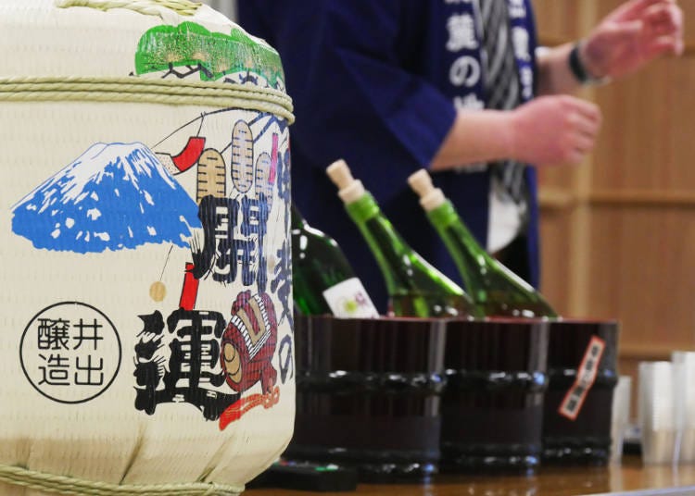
[INFO] the bottle cork seen at (345, 181) longest dimension: 0.04 m.
[INFO] approx. length of the white plastic cup seen at (657, 413): 0.11 m.
[INFO] estimated depth of the sake bottle seen at (398, 258): 1.82 m.
